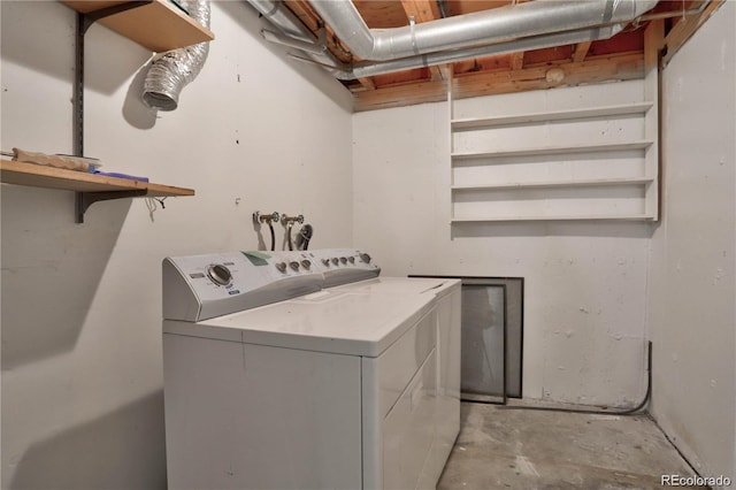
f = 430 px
camera depth of the black electrical cord @ [602, 411] (m):
2.08
the white wall shelf @ [557, 158] depth value (m):
2.19
range to the wooden shelf @ [553, 219] (m):
2.14
the spot at [78, 311] depth from viewpoint (m):
1.12
d(the wooden shelf @ [553, 219], the wood ceiling beam @ [505, 82]) (m):
0.76
the spot at [240, 67] camera distance (m):
1.61
the black electrical cord @ [602, 411] / the white wall shelf @ [557, 158] distance (m):
1.25
the wood ceiling beam @ [505, 82]-the spot at [17, 53] closer to camera:
spot at [17, 53]
